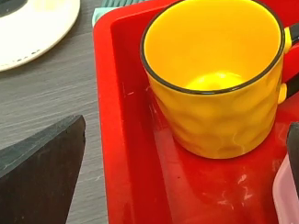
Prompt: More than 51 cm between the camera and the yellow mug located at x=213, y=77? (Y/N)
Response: N

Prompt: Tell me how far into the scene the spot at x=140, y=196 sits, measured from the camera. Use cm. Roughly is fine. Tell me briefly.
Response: The depth is 19 cm.

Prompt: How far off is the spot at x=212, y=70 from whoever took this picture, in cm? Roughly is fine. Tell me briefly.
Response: It's roughly 28 cm from the lens.

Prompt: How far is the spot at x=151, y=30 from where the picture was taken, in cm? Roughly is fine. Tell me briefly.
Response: 23 cm from the camera.

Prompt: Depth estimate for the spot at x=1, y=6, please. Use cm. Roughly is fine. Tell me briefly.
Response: About 43 cm from the camera.

